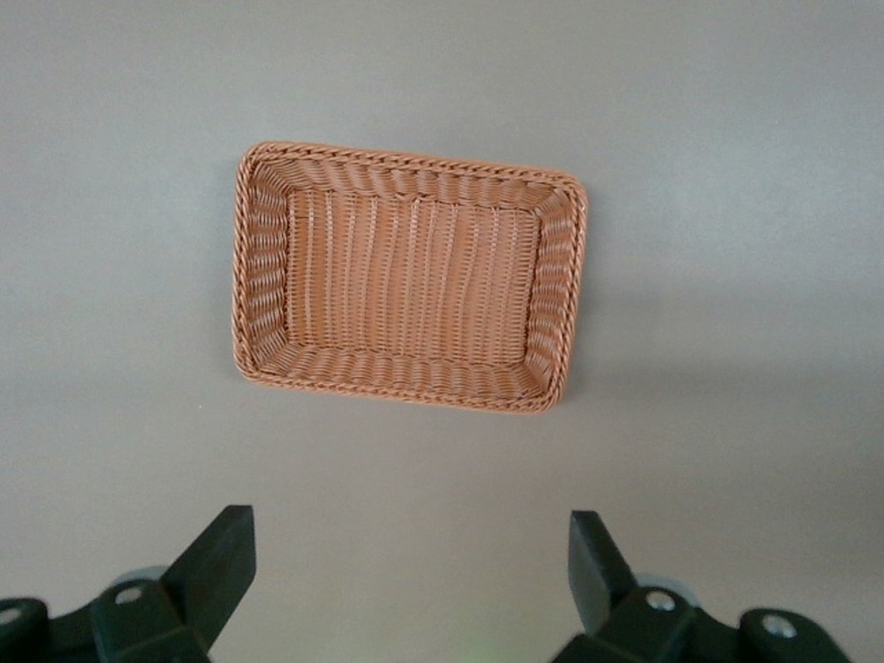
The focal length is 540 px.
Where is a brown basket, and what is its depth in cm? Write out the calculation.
Pixel: (406, 276)
Opposite edges: (234, 258), (577, 296)
Size in the image = √((577 - 234)² + (296 - 258)²) = 345 px
True size ≈ 34.4 cm
Depth = focal length × true size / size in the image = 540 × 34.4 / 345 = 53.8 cm
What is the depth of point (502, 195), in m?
0.55
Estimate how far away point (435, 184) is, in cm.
54.5
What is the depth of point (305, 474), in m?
0.64
